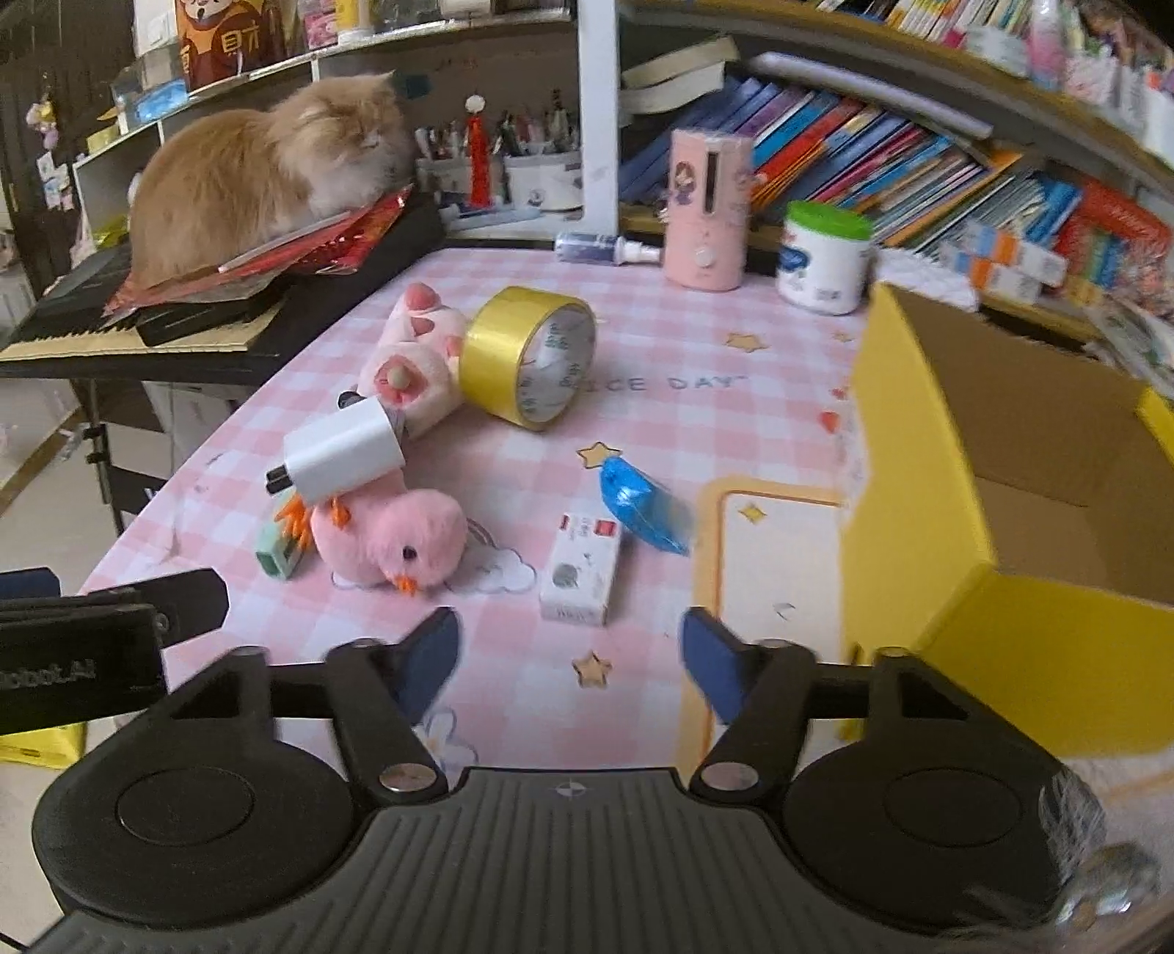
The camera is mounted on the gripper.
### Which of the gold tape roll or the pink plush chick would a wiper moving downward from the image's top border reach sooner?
The gold tape roll

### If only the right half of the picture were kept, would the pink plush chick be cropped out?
Yes

